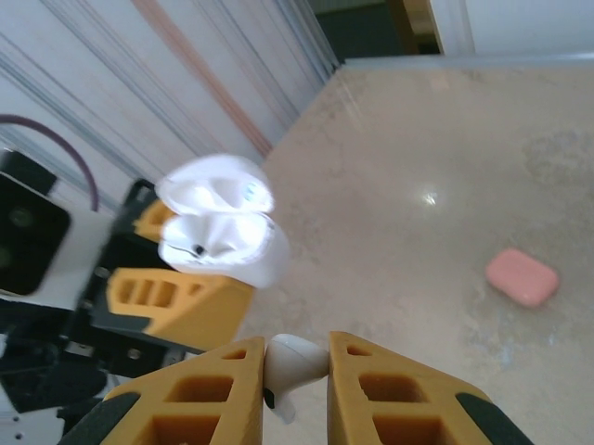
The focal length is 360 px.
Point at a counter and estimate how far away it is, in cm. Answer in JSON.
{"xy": [418, 139], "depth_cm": 56.2}
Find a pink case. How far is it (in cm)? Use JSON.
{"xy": [522, 275], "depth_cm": 35.6}
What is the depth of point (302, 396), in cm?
42.6
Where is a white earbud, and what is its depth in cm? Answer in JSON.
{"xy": [295, 360], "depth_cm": 8.4}
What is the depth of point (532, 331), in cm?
34.2
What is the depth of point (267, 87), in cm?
78.5
